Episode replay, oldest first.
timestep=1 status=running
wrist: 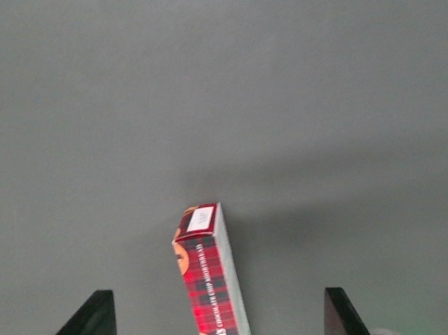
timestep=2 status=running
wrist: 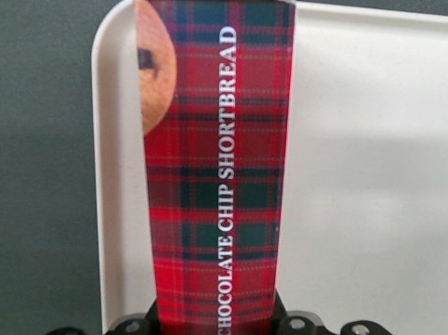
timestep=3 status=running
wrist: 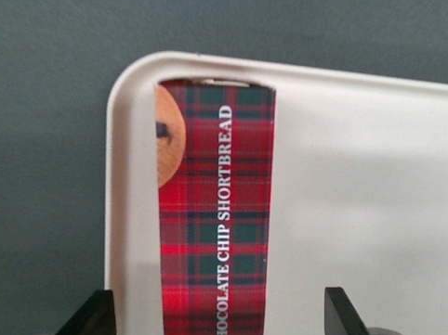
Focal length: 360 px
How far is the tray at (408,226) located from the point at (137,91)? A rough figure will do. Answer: 17 cm or so.
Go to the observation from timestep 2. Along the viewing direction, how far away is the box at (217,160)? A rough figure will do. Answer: The depth is 11 cm.
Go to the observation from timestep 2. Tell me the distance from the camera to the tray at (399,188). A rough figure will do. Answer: Roughly 19 cm.
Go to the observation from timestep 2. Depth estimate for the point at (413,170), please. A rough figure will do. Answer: Maybe 19 cm.
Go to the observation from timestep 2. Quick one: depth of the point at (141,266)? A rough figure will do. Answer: Close to 20 cm.
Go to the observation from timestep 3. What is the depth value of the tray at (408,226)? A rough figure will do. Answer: Close to 21 cm.
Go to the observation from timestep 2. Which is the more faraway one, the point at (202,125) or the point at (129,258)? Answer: The point at (129,258) sits farther back.
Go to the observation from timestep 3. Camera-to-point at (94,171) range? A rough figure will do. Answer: Close to 20 cm.
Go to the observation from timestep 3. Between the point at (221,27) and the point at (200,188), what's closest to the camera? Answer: That would be the point at (200,188).
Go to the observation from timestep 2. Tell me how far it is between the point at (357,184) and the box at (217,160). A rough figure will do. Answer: Around 11 cm, point to point.
